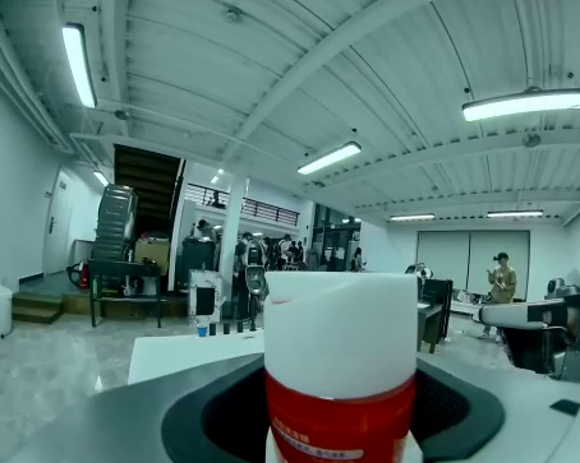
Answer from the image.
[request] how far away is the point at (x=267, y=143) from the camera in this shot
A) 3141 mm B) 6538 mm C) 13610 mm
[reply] A) 3141 mm
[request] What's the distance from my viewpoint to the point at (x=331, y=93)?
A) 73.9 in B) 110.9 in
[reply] A) 73.9 in
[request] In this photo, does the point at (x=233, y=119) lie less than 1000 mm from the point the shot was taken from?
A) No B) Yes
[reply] A) No
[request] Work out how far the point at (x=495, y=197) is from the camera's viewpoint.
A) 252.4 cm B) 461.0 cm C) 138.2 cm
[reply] A) 252.4 cm
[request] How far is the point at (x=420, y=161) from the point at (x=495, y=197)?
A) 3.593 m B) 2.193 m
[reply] B) 2.193 m
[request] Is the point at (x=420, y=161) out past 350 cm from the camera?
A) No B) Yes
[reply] A) No
